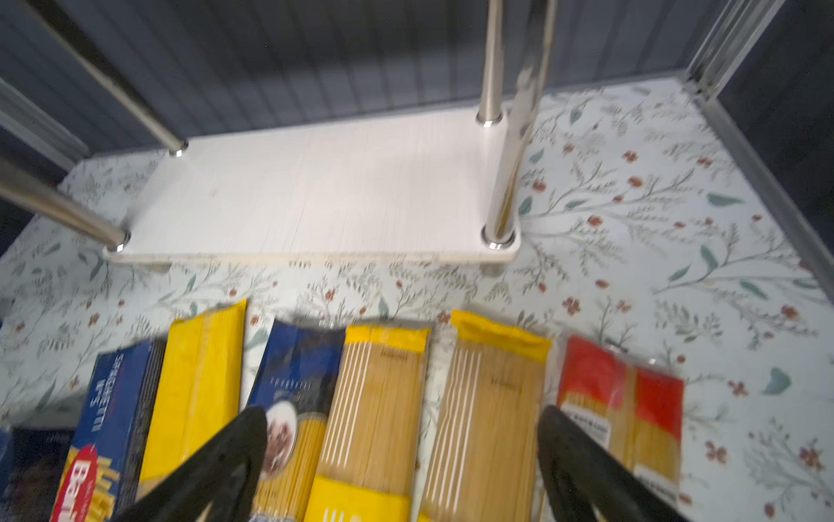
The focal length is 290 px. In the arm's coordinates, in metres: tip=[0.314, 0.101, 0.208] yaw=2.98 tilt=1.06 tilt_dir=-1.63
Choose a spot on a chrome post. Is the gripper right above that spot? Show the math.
Chrome post: pixel (499, 231)
Where the gripper would land: (439, 446)
Error right in the image ≈ 0.070 m
Error up in the image ≈ 0.147 m
Image right, in the arm's axes = (cos(yaw), sin(yaw)) = (cos(2.98), sin(2.98)) = (-0.987, 0.161)
Image up, in the arm's axes = (-sin(yaw), cos(yaw)) = (-0.161, -0.987)
Move = error right * image right + error up * image up = 0.070 * (-0.987, 0.161) + 0.147 * (-0.161, -0.987) = (-0.093, -0.134) m
New position = tip + move = (0.314, 0.101) + (-0.093, -0.134) = (0.221, -0.033) m
Length of the move = sqrt((-0.093)^2 + (-0.134)^2) = 0.163 m
Lined up (within 0.02 m)? 0.163 >= 0.02, so no
